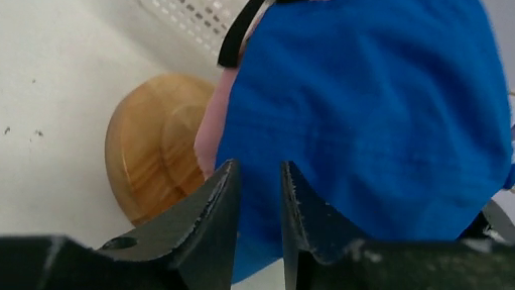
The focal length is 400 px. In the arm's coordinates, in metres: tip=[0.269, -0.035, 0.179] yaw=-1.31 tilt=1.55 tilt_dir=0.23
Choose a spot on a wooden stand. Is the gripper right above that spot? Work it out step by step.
Wooden stand: pixel (152, 169)
Where the gripper would land: (62, 256)
Gap right in the picture: about 0.035 m
Gap up in the picture: about 0.067 m
Picture right, in the arm's axes = (cos(yaw), sin(yaw)) = (cos(-1.31), sin(-1.31)) = (0.258, -0.966)
Picture up, in the arm's axes = (-sin(yaw), cos(yaw)) = (0.966, 0.258)
Move = gap right * picture right + gap up * picture up = 0.035 * (0.258, -0.966) + 0.067 * (0.966, 0.258) = (0.074, -0.017) m
Target = tip + move = (0.269, -0.035) + (0.074, -0.017) = (0.343, -0.052) m
Length of the move = sqrt(0.074^2 + (-0.017)^2) = 0.076 m
Lined up (within 0.02 m)? 0.076 >= 0.02, so no
